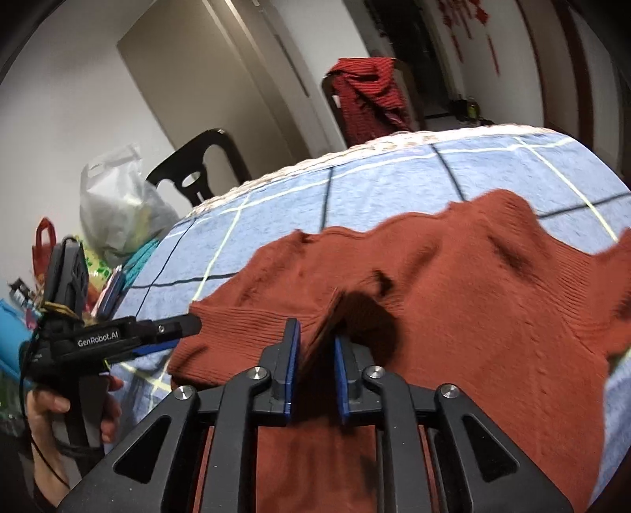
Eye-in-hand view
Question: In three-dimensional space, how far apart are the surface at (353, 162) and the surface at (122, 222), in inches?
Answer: Estimated: 26.6 in.

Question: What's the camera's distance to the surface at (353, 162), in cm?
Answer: Close to 33.1 cm.

